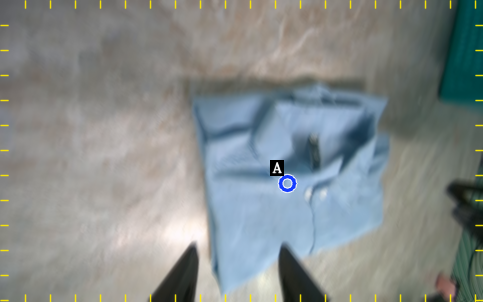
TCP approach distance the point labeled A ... 10 centimetres
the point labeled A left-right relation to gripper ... right
